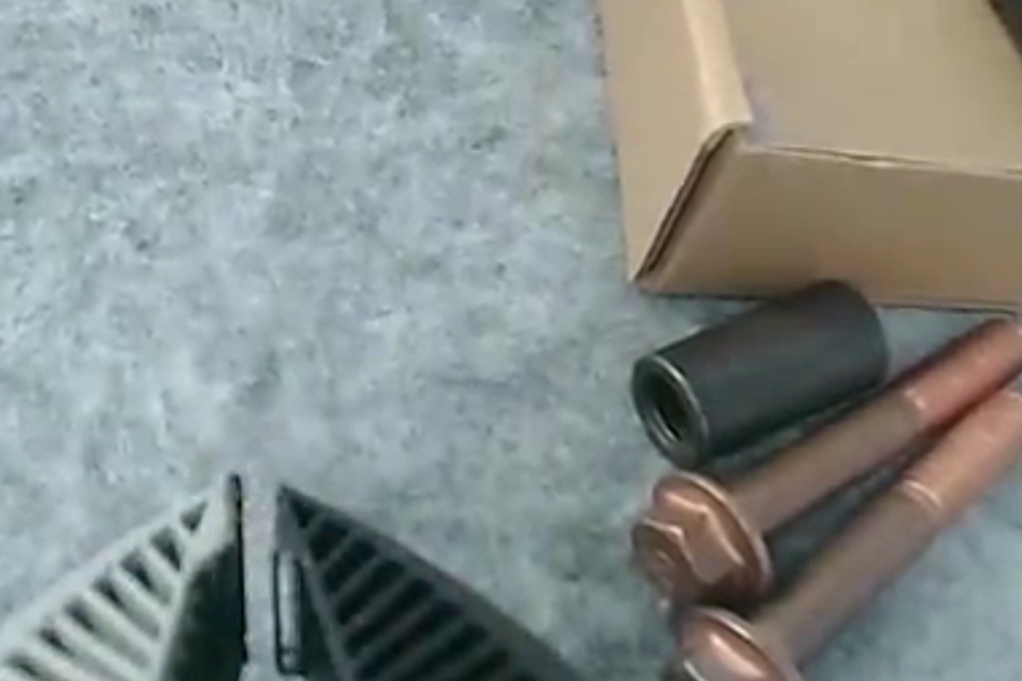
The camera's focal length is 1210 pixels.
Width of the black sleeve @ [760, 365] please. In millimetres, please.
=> approx. 18 millimetres
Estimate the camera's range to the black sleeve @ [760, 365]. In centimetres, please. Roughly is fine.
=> approx. 18 centimetres
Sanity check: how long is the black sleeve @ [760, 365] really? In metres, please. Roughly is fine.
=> approx. 0.04 metres
